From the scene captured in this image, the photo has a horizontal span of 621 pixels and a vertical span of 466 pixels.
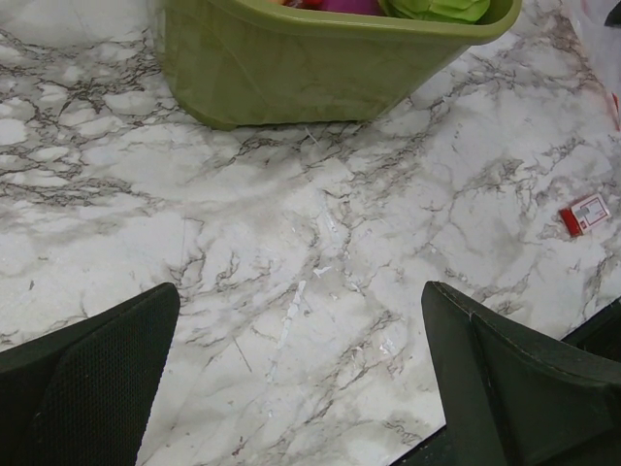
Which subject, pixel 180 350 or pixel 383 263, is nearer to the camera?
pixel 180 350

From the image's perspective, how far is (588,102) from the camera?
24.27 inches

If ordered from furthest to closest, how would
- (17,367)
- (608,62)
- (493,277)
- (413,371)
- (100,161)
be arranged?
(608,62) → (493,277) → (413,371) → (100,161) → (17,367)

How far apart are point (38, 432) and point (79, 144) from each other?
30.6cm

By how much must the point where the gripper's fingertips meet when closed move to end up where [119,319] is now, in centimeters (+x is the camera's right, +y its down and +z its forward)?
(-4.4, 0.1, -4.3)

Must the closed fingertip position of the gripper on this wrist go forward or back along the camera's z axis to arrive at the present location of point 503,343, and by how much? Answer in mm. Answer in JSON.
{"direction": "back", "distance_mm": 61}

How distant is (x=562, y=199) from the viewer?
533 mm

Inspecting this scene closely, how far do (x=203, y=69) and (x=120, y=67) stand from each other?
0.12m

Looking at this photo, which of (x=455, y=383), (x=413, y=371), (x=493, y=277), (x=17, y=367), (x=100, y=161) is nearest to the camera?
(x=17, y=367)

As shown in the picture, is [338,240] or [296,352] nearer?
[296,352]

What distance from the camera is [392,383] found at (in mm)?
374

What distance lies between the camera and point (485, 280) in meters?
0.45

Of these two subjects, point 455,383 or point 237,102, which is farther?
point 237,102

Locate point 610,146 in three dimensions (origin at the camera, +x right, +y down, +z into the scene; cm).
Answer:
(44.5, -12.9, 60.8)

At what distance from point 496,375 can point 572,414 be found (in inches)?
1.09

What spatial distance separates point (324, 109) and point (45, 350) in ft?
1.03

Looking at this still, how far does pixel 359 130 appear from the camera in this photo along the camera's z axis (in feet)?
1.44

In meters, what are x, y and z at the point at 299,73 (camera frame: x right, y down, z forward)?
(-0.008, -0.110, 0.290)

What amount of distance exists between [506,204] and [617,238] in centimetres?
20.0

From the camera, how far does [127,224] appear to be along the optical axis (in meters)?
0.33

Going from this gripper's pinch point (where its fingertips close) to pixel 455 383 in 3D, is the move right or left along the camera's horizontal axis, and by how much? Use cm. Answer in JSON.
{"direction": "right", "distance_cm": 4.5}

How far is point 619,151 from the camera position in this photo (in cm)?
61.3

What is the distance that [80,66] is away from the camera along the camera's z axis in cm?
34.8

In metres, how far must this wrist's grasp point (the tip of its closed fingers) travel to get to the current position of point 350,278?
0.24

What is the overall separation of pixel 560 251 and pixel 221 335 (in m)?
0.42

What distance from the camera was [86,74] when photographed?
0.35 m

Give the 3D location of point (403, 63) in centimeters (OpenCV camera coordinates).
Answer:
(6.9, -12.6, 31.3)
